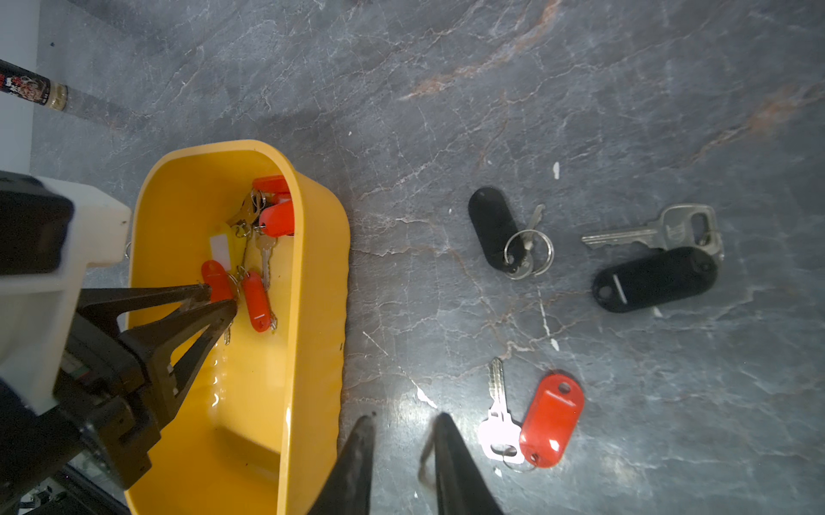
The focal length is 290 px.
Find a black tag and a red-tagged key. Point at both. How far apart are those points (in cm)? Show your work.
Black tag: pixel (491, 217), depth ≈ 17.1 cm
Red-tagged key: pixel (557, 406), depth ≈ 15.5 cm
Offset in the image plane ≈ 10.1 cm
Depth offset = 17.1 − 15.5 = 1.6 cm
Total distance = √(offset in the image plane² + depth offset²) = √(10.1² + 1.6²) = 10.2 cm
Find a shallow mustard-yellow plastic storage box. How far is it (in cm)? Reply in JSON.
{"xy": [242, 455], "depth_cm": 24.7}
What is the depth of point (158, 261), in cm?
22.3
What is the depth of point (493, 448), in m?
0.170
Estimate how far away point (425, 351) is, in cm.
18.9
